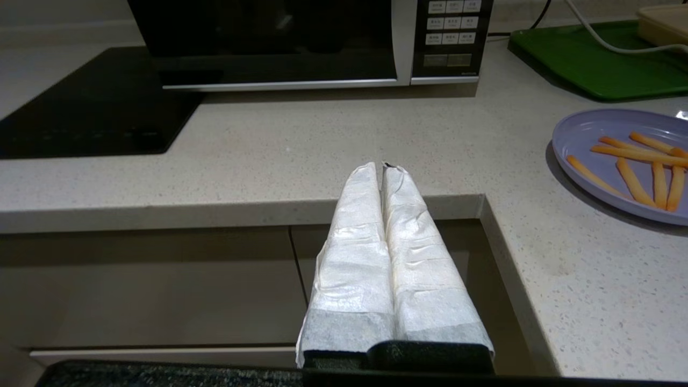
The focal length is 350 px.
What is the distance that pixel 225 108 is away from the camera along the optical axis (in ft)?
1.784

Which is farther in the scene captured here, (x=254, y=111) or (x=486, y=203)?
(x=254, y=111)

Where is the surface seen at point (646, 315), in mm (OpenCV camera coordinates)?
(228, 91, 261)

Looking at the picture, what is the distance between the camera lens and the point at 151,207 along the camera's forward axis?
0.386 meters

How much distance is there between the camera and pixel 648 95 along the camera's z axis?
49.3 centimetres

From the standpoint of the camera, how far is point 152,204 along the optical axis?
388mm

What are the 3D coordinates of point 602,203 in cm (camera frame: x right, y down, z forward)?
(26.0, 0.9, 34.9)

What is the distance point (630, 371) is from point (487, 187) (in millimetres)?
194

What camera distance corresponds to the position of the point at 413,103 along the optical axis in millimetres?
522

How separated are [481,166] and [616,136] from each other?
18.7 cm

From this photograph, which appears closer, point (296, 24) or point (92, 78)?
point (296, 24)

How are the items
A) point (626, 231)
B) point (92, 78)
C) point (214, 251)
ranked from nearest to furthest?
point (626, 231) < point (214, 251) < point (92, 78)

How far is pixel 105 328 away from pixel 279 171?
44.2cm

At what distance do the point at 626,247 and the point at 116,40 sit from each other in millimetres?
1026

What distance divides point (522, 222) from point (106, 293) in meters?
0.571

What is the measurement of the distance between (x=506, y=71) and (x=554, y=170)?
267 millimetres

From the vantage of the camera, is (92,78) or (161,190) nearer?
(161,190)

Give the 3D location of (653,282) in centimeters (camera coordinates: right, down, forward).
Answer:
(25.3, 7.2, 28.2)

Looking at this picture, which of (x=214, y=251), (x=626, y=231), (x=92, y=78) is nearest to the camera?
(x=626, y=231)

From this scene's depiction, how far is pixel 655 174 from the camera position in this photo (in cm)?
36.5

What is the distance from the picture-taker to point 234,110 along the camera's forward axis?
1.761 ft

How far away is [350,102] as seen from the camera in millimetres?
537

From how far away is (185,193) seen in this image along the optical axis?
40.0cm
